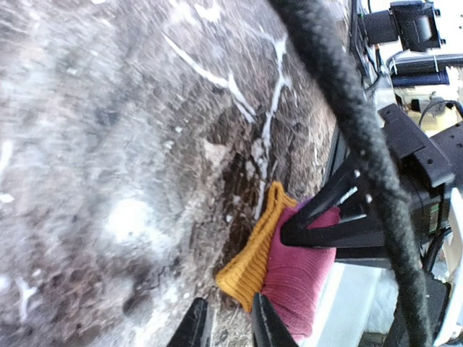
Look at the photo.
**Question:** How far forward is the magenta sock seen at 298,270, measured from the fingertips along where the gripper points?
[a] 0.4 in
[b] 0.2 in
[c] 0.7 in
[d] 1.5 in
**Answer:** d

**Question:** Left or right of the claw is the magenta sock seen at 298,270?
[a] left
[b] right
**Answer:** b

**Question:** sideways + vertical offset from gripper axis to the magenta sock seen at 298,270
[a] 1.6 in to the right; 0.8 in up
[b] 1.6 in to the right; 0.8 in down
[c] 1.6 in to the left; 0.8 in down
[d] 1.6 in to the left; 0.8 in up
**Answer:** b

